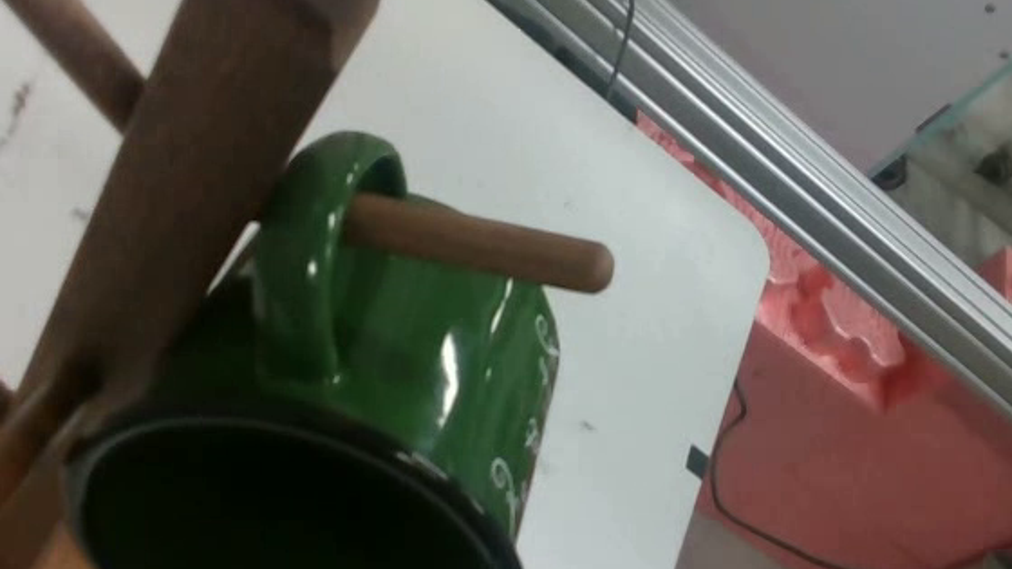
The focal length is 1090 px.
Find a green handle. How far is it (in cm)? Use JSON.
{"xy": [347, 163], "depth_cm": 19.2}
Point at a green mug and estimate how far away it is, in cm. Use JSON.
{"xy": [318, 470], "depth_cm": 25.6}
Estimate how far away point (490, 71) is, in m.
0.676
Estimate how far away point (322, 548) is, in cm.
25.0
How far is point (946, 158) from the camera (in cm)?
216.0
